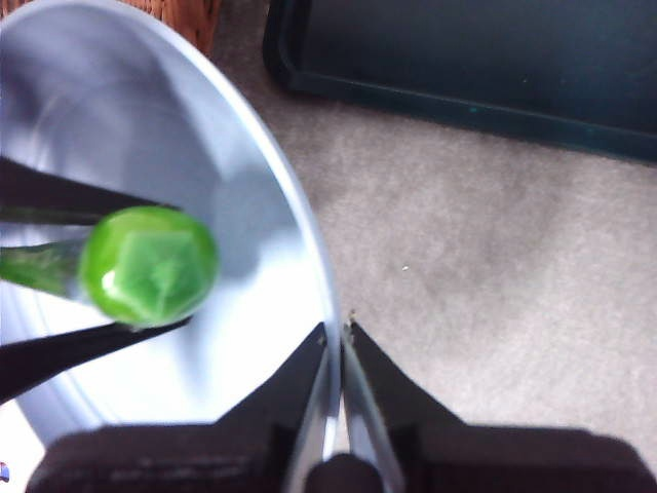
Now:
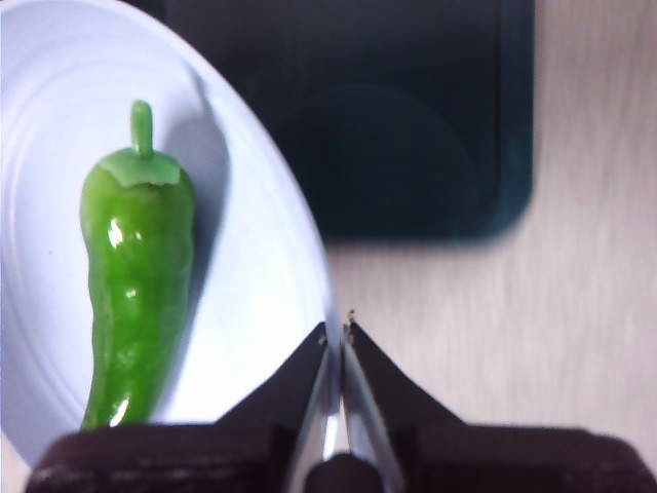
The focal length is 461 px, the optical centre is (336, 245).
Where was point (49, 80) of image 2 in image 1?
out of view
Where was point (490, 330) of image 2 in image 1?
out of view
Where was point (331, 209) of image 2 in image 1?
[596, 100]
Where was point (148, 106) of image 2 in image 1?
out of view
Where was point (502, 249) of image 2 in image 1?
out of view
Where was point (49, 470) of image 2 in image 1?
on the gripper
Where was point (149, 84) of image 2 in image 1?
out of view
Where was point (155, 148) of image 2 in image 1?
out of view
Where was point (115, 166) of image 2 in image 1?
out of view
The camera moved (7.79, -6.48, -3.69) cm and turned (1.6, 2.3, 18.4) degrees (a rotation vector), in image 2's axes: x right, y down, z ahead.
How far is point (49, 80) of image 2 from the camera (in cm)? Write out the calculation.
Same point in image 1: out of view, so can't triangulate
Depth ≈ 16.2 cm
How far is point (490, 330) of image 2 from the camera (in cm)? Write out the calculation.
Same point in image 1: out of view, so can't triangulate
Depth ≈ 21.2 cm
